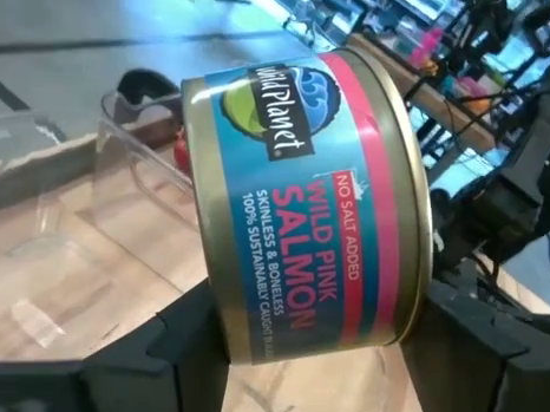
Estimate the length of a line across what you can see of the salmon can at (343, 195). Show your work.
Physical span ≈ 4.3 cm
Edge pixels: (199, 218), (425, 183)
Span in the image = √((425 − 199)² + (218 − 183)²) = 229 px
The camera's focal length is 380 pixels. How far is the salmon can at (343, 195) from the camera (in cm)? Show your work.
Depth = focal length × physical span / span in the image = 380 × 4.3 / 229 = 7.1 cm
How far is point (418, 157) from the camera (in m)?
0.073
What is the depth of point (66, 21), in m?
2.172
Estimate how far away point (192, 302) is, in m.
0.079
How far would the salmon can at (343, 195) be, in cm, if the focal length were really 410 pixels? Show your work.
Depth = focal length × physical span / span in the image = 410 × 4.3 / 229 = 7.7 cm
